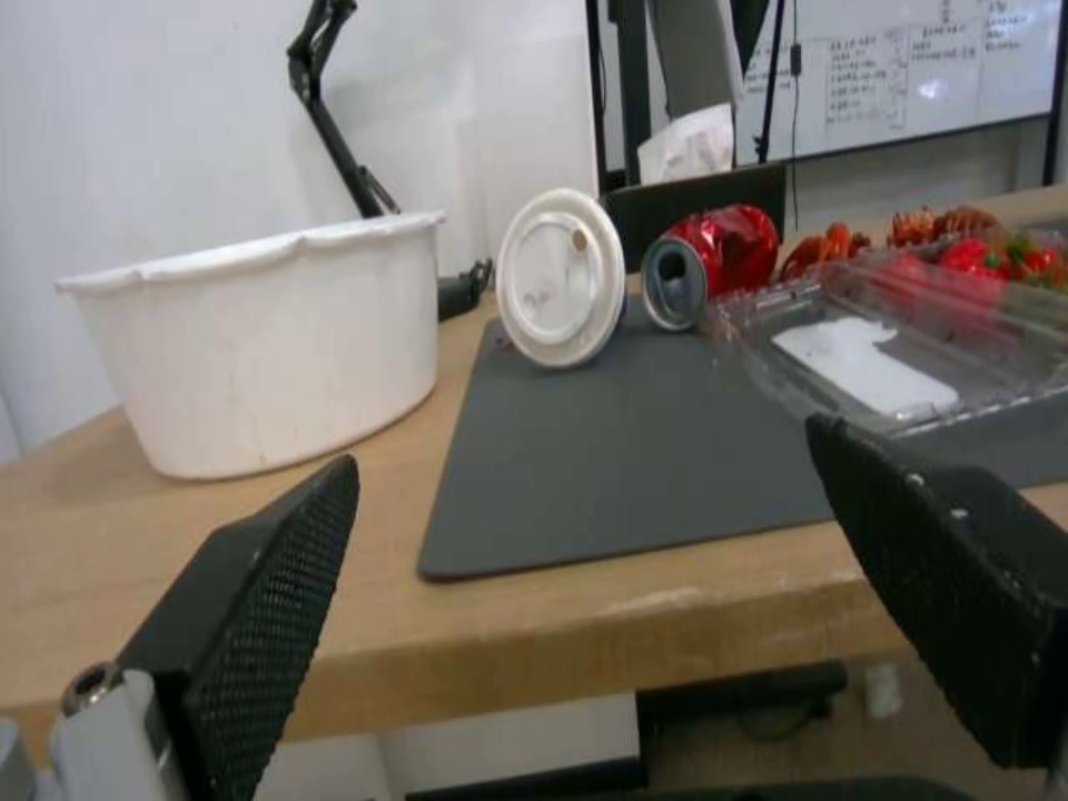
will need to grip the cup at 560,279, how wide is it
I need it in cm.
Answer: 8.9 cm
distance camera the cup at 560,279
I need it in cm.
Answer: 35.8 cm
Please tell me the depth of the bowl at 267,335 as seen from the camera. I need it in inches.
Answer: 11.0 in
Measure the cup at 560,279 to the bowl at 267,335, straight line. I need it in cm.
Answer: 17.8 cm
